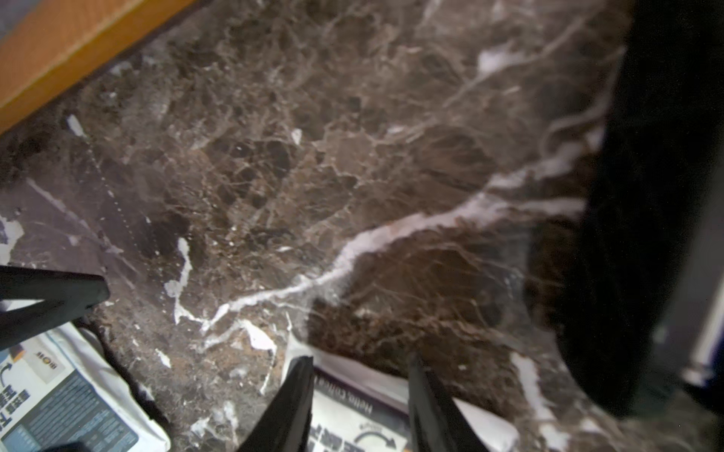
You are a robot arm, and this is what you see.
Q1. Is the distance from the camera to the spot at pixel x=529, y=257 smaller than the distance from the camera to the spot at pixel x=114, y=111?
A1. yep

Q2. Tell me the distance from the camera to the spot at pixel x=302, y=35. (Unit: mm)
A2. 88 millimetres

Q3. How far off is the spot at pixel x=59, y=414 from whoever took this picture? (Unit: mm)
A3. 152 millimetres

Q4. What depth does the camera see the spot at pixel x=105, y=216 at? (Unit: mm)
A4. 135 millimetres

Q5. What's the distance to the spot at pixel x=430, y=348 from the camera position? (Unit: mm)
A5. 99 millimetres

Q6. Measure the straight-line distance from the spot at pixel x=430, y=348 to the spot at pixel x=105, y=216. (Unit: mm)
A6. 174 millimetres

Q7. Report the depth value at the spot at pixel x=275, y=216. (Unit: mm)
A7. 106 millimetres

